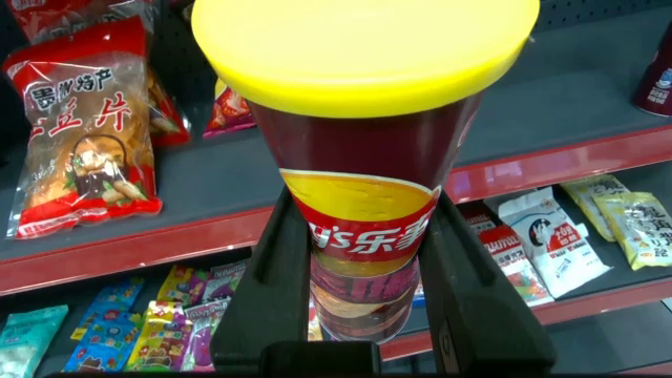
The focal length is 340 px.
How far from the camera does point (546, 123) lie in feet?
1.291

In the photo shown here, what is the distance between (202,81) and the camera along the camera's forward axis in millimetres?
569

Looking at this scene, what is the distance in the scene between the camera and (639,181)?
81.7 cm

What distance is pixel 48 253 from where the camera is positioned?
1.247 feet

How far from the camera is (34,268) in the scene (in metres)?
0.384

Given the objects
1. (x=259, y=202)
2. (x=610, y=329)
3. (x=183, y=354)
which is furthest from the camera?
(x=610, y=329)

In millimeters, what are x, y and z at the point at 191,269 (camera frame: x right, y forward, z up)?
(-351, 837, -180)

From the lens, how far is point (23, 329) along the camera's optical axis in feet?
2.599

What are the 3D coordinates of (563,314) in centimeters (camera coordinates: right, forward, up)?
(45.5, 67.1, -23.5)

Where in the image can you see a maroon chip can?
(361, 158)

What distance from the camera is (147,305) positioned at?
2.565 feet

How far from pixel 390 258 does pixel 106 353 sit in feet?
2.795

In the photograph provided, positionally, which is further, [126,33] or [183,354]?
[183,354]

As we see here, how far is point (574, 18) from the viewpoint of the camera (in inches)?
22.81

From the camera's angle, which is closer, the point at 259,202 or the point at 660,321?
the point at 259,202

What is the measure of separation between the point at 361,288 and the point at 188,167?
40.8cm

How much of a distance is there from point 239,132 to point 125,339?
0.557 metres

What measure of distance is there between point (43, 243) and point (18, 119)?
1.035 feet
